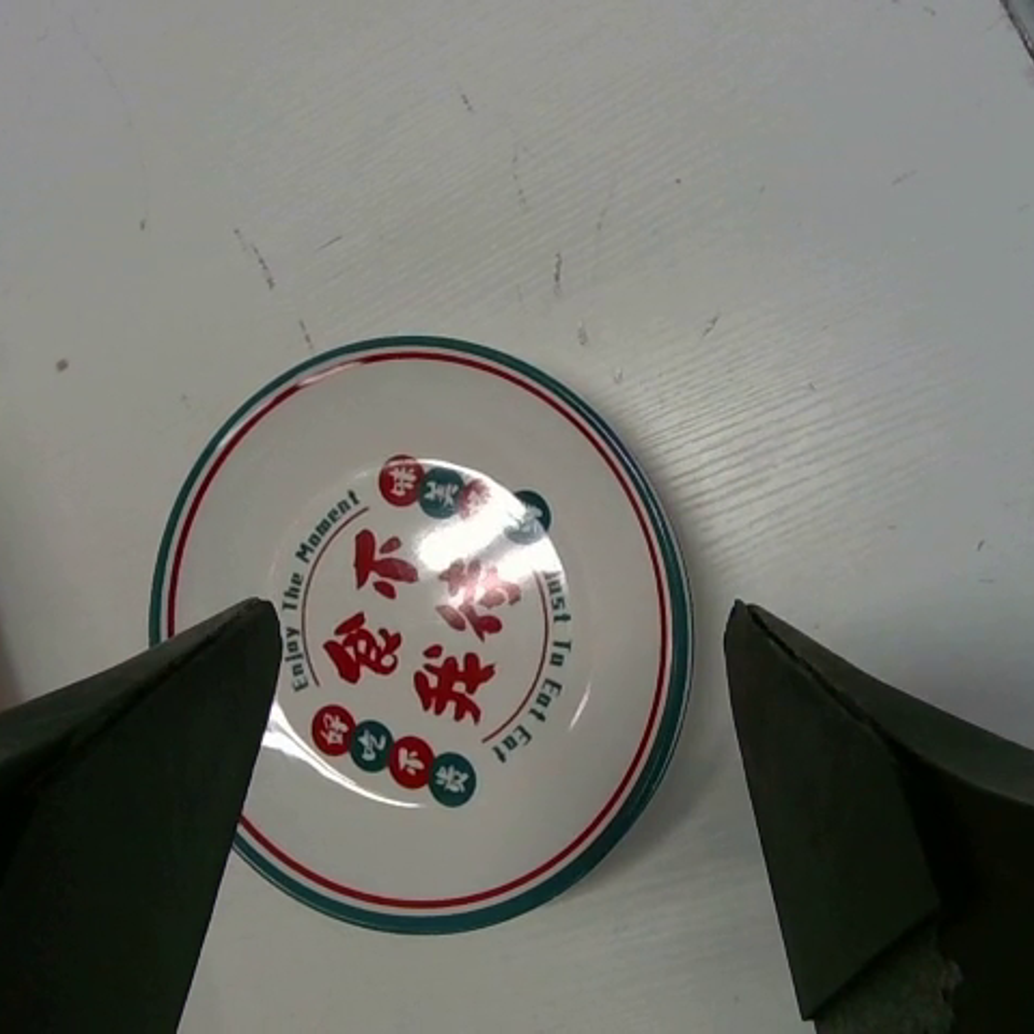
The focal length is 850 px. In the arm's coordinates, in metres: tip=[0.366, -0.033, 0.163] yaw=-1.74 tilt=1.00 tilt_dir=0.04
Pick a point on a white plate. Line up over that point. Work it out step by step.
White plate: at (453, 533)
Where the gripper would land: (641, 613)
Error right in the image: about -0.068 m
Error up in the image: about 0.027 m
Image right, in the arm's axes = (cos(yaw), sin(yaw)) = (cos(-1.74), sin(-1.74)) = (-0.168, -0.986)
Image up, in the arm's axes = (-sin(yaw), cos(yaw)) = (0.986, -0.168)
Move = error right * image right + error up * image up = -0.068 * (-0.168, -0.986) + 0.027 * (0.986, -0.168) = (0.038, 0.063) m
Goal = tip + move = (0.366, -0.033) + (0.038, 0.063) = (0.404, 0.030) m
Length of the move = sqrt(0.038^2 + 0.063^2) = 0.074 m
Lined up before moving (within 0.02 m)? 0.074 >= 0.02, so no
